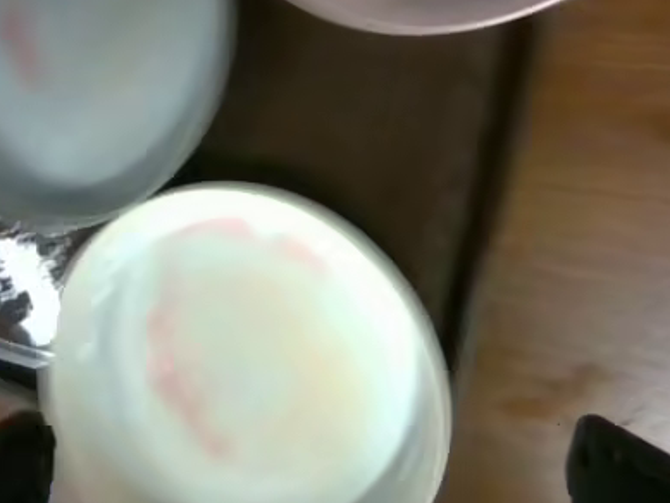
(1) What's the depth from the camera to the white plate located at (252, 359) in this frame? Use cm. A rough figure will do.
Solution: Maybe 26cm.
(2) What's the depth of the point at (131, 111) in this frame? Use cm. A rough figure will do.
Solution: Maybe 24cm.
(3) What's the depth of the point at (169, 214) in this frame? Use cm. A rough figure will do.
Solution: Maybe 24cm.
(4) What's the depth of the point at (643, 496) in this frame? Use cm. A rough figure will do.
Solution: Maybe 8cm.
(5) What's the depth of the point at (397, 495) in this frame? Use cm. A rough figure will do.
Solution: Maybe 25cm.
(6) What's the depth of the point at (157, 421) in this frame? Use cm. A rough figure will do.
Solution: Maybe 28cm.
